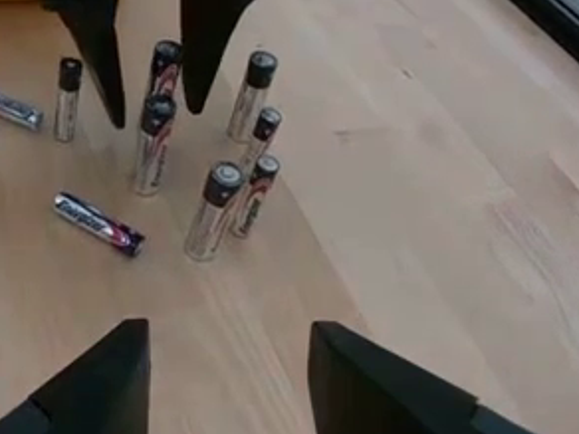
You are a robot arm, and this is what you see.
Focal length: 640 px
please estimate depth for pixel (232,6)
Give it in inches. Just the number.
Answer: 11.2
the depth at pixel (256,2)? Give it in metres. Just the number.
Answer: 0.447
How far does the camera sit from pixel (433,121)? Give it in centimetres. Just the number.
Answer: 41.3
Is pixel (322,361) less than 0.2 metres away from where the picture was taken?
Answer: yes
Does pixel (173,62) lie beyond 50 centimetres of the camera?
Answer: no
